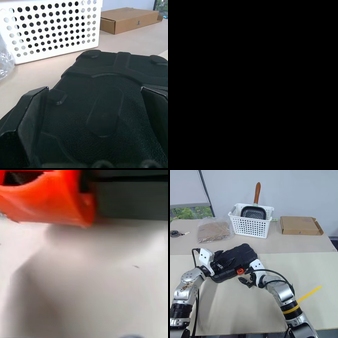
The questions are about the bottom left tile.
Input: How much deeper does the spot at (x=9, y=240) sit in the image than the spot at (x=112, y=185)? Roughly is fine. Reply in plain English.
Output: 3 cm, approximately.
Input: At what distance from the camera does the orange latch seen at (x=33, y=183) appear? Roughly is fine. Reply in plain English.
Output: Close to 8 cm.
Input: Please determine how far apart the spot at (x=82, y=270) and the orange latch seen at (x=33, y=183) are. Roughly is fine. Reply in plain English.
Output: approx 5 cm
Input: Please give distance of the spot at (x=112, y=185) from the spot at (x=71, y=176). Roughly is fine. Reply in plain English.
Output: Approximately 2 cm.
